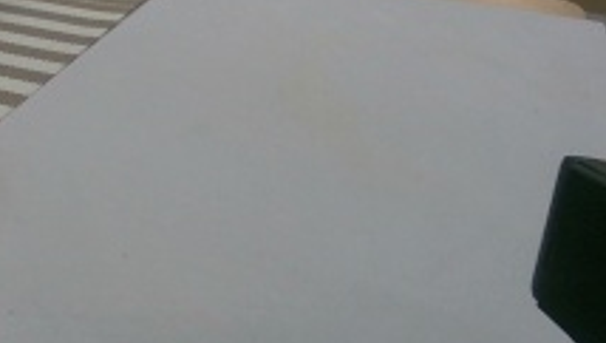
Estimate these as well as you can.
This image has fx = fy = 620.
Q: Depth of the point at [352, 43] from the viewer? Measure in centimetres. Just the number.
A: 34.4
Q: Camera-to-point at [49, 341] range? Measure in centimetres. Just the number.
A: 15.9
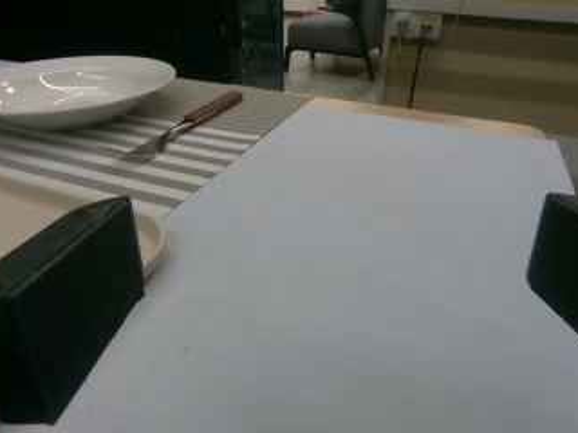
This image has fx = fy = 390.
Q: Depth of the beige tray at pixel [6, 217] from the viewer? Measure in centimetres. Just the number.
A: 25.2
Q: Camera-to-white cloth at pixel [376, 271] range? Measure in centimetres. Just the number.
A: 20.9
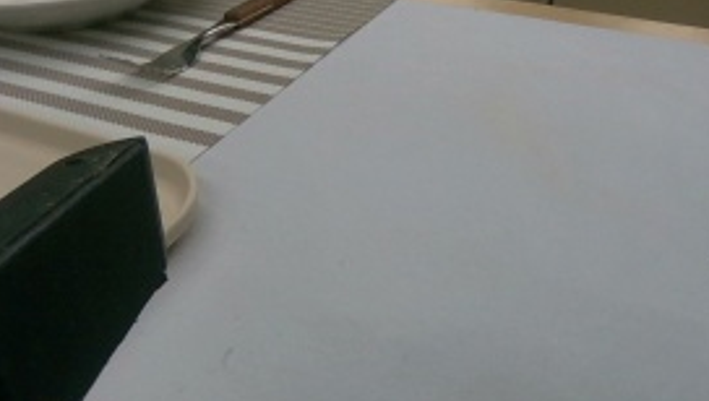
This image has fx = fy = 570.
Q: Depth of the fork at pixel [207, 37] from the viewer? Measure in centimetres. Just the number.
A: 36.8
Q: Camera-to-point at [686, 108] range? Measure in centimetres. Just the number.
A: 28.7
